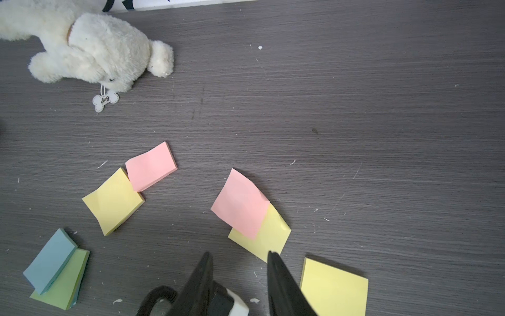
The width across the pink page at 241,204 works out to 3.0 in.
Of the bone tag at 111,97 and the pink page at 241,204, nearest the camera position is the pink page.
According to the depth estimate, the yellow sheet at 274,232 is 9.8 in from the camera.
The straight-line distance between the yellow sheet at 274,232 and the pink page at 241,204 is 2.3 in.
